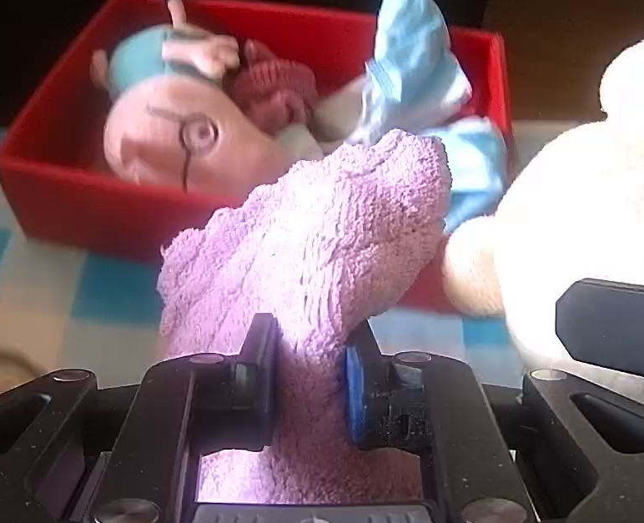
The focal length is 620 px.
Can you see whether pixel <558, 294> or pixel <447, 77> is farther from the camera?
Of pixel <558, 294> and pixel <447, 77>, the more remote from the camera is pixel <447, 77>.
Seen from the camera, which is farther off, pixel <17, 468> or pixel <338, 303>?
Of pixel <17, 468> and pixel <338, 303>, the more distant from the viewpoint is pixel <338, 303>.
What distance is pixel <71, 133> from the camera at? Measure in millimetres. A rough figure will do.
Seen from the camera, pixel <71, 133> lies at a depth of 387 mm.
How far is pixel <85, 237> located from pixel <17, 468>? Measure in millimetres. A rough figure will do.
The Euclidean distance from pixel <85, 237> to pixel <17, 468> measures 308 mm.
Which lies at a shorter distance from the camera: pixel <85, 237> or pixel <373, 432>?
Between pixel <85, 237> and pixel <373, 432>, the one more in the foreground is pixel <373, 432>.
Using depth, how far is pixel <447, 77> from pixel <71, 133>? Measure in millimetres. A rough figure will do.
The distance of pixel <447, 77> from pixel <71, 133> is about 255 mm.
